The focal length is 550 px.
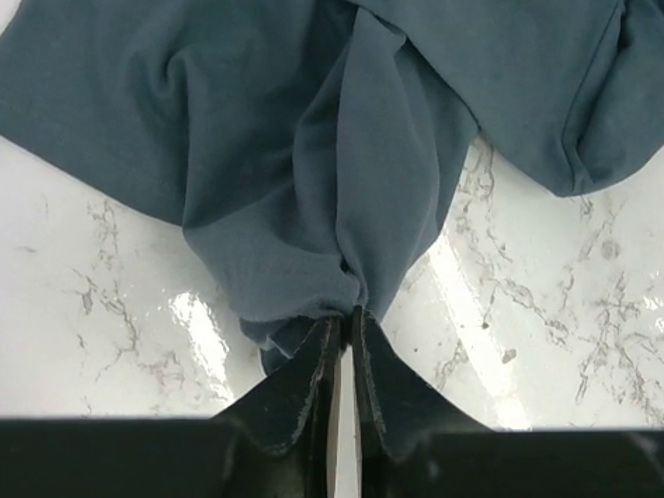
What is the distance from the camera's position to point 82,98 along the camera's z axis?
0.940ft

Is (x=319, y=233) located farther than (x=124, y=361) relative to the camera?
No

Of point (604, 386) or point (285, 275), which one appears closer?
point (285, 275)

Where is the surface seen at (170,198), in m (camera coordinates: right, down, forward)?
(-0.085, -0.026, 0.292)

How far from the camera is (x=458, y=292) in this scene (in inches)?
12.75

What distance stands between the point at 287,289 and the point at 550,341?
19.8cm

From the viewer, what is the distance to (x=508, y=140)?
0.30m

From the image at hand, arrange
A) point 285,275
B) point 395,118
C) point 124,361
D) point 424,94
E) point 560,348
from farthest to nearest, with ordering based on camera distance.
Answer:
point 560,348, point 124,361, point 424,94, point 395,118, point 285,275

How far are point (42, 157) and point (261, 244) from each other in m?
0.14

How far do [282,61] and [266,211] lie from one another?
89 mm

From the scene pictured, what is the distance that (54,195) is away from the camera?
0.960 ft

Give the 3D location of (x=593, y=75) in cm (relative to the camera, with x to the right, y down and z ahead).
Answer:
(15.1, -10.1, 31.2)

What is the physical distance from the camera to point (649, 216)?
1.117 feet

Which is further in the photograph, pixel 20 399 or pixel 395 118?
pixel 20 399

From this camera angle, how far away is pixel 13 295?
291 millimetres

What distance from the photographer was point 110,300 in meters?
0.30

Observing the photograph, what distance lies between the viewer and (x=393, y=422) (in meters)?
0.08

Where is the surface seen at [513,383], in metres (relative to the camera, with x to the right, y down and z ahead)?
(0.110, 0.082, 0.329)

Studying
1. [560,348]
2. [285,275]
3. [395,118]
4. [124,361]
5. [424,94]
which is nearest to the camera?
[285,275]

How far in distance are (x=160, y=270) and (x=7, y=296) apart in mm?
78

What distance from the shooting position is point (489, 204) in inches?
12.81

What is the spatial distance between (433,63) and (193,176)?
132 millimetres

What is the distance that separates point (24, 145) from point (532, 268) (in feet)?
0.95
